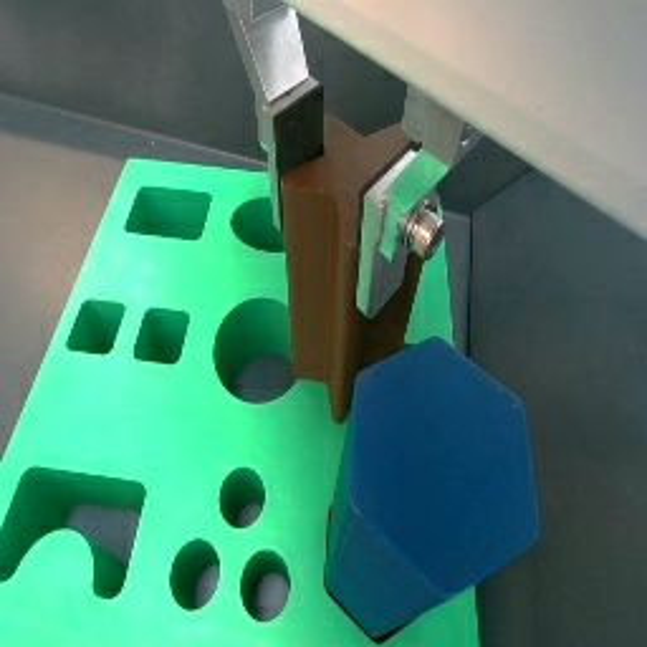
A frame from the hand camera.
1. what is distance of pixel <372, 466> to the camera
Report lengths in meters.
0.095
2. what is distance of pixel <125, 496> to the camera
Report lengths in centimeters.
21.2
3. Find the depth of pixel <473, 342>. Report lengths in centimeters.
28.3
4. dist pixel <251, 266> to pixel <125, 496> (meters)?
0.122
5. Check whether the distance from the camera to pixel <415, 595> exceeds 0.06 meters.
yes
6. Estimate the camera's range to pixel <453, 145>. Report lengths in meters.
0.097
